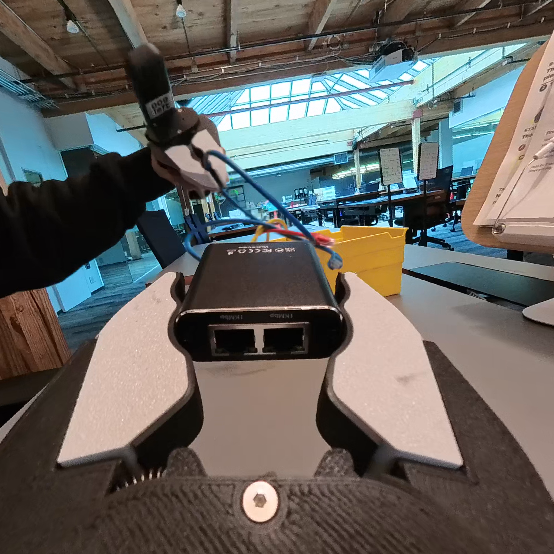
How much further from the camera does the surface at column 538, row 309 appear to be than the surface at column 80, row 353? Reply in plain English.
Relative to the surface at column 80, row 353, the surface at column 538, row 309 is further back by 279 millimeters.

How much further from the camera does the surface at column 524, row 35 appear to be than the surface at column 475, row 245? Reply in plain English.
Relative to the surface at column 475, row 245, the surface at column 524, row 35 is further back by 1518 millimeters.

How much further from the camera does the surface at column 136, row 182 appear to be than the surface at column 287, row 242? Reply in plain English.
Relative to the surface at column 287, row 242, the surface at column 136, row 182 is further back by 351 millimeters.

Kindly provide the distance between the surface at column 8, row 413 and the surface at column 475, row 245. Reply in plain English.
The real-world distance between the surface at column 8, row 413 and the surface at column 475, row 245 is approximately 4600 millimeters.

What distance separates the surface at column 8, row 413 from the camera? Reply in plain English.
The estimated depth of the surface at column 8, row 413 from the camera is 386 millimeters.

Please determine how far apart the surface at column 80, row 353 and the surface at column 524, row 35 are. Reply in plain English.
The surface at column 80, row 353 and the surface at column 524, row 35 are 7873 millimeters apart.

